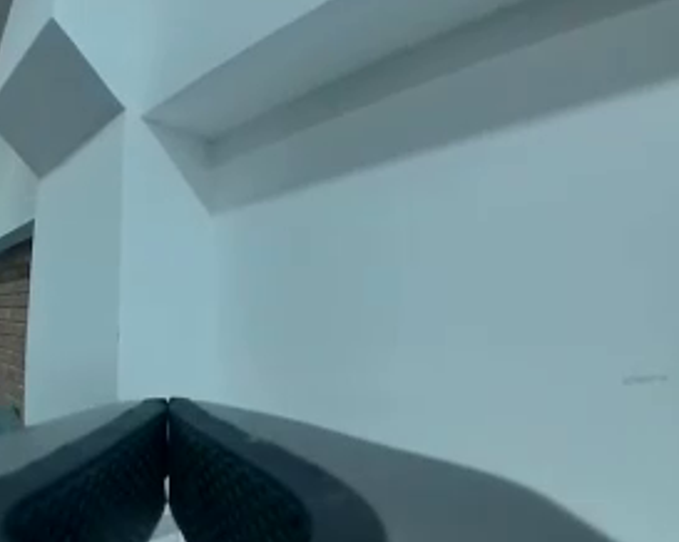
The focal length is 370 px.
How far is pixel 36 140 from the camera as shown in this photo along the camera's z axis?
56.0 centimetres

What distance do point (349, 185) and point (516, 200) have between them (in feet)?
0.695

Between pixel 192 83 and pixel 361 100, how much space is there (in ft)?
0.808

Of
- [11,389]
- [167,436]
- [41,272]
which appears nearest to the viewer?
[167,436]

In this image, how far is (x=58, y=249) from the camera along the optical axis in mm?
561

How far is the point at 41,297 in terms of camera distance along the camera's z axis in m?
0.578

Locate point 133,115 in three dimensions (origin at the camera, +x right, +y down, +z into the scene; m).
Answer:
(-0.319, -0.257, 0.511)

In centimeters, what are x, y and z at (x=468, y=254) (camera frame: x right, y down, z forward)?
(15.2, -1.7, 47.0)

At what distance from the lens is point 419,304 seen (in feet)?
1.611

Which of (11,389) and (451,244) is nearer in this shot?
(451,244)

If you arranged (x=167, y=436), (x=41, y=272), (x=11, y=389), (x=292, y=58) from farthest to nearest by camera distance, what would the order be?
(x=11, y=389), (x=41, y=272), (x=292, y=58), (x=167, y=436)

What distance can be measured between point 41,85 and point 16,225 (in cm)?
61.6

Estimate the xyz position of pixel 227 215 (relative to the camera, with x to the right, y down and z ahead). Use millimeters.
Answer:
(-187, -96, 627)

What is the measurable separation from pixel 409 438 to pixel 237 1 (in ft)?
2.006

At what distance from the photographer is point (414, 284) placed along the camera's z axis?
49.5cm

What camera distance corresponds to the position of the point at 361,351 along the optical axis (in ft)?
1.690

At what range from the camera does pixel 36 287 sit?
59.8cm

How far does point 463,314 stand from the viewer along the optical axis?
0.468 m

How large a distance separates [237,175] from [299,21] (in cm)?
29.5

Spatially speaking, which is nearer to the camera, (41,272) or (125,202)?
(125,202)

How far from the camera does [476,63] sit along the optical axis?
0.468 m

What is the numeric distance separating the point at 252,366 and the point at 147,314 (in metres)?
0.184

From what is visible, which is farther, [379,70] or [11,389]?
[11,389]
